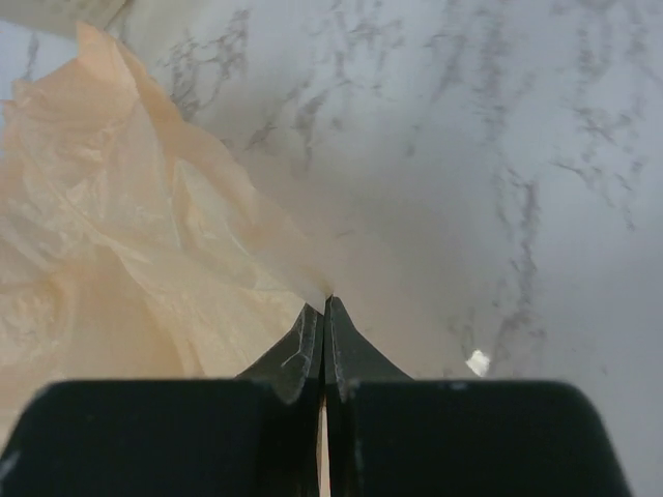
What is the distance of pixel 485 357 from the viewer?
234mm

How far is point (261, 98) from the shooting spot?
0.922 feet

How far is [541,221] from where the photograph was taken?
0.229 meters

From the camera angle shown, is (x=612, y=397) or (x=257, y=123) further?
(x=257, y=123)

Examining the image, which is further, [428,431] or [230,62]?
[230,62]

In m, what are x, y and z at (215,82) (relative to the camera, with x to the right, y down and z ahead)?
(-0.082, -0.121, 0.292)

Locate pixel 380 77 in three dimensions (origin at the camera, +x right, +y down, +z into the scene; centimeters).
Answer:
(3.3, -11.1, 25.9)

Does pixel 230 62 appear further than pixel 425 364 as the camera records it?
Yes

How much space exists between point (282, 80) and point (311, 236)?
0.362 ft

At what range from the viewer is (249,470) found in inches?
1.25

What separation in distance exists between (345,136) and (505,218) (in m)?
0.111

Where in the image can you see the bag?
(125, 238)

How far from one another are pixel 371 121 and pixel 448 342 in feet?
0.475

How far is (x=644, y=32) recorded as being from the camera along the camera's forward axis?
21.9cm

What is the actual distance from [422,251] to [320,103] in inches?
4.67

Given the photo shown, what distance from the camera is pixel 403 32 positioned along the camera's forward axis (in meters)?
0.256

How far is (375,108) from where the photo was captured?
0.258 metres

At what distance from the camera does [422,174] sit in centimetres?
24.9
